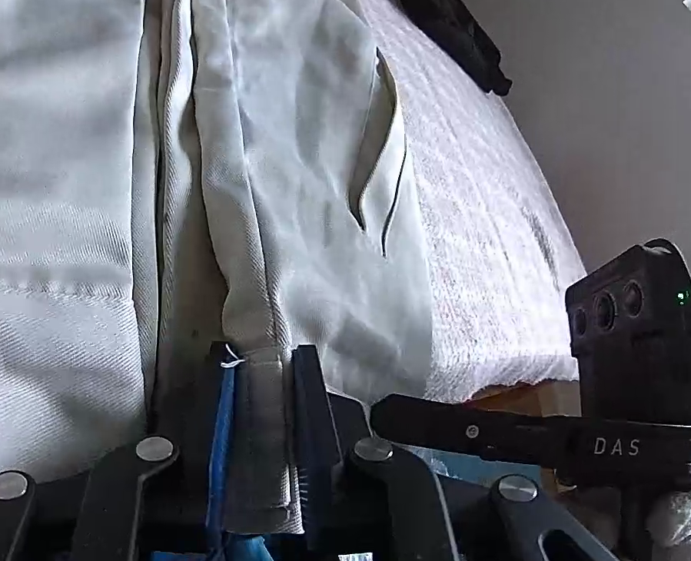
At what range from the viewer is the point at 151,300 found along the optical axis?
0.112m

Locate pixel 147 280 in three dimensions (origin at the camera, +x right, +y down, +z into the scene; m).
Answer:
(-0.050, 0.001, 0.112)

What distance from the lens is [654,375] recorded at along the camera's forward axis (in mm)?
152

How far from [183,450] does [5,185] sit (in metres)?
0.069

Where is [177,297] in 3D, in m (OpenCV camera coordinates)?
(-0.045, 0.005, 0.121)

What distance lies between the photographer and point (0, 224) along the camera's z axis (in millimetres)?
80

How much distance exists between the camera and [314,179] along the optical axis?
0.595 feet

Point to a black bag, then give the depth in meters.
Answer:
(443, 23), 0.550 meters

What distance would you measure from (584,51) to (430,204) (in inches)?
45.28

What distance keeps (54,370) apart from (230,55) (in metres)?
0.132

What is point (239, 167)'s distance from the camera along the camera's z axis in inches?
5.49

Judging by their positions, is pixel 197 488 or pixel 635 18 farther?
pixel 635 18

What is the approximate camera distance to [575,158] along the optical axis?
3.660ft

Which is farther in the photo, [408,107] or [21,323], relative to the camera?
[408,107]

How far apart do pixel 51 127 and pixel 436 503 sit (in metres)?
0.118

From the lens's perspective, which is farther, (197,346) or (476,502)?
(197,346)

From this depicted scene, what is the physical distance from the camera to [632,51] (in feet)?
3.239

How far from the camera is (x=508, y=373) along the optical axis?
327mm
